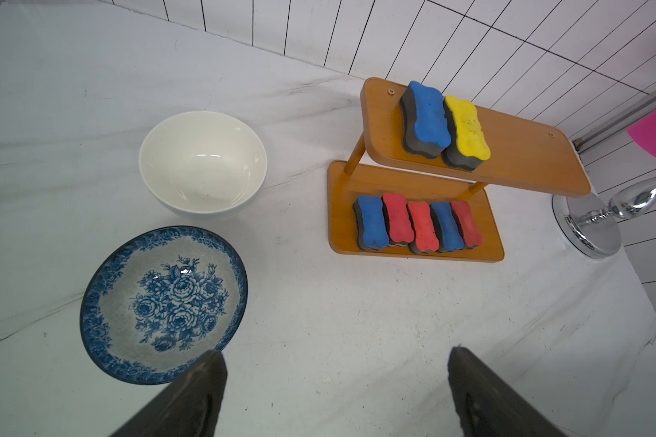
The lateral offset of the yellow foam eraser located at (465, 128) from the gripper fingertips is 12.6 centimeters right.
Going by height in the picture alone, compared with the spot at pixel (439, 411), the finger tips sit higher.
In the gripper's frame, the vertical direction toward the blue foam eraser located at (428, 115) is up.
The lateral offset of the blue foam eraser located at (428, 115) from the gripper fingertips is 8.9 centimeters right.
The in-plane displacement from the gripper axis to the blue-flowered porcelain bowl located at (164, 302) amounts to 16.0 centimeters left and 8.7 centimeters down.
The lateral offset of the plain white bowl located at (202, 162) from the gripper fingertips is 15.8 centimeters left.
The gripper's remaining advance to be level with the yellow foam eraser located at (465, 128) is 17.8 centimeters.
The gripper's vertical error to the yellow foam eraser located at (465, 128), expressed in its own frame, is 5.6 centimeters up.
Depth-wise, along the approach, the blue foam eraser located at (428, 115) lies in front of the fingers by 17.5 centimeters.
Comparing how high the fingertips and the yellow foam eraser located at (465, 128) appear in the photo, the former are lower.
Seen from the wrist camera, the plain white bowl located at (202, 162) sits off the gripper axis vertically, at 1.0 centimeters up.
